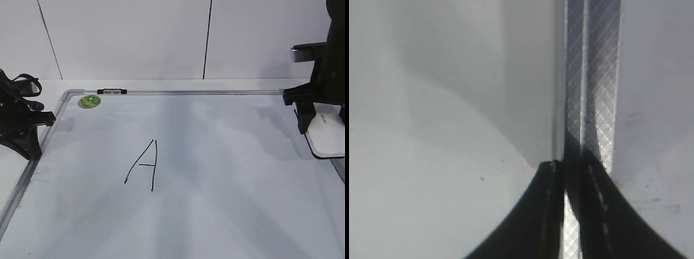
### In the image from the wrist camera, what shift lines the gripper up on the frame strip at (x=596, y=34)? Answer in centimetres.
right 0.7 cm, up 5.2 cm

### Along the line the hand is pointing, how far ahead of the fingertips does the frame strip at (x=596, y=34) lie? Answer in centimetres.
about 0.9 cm

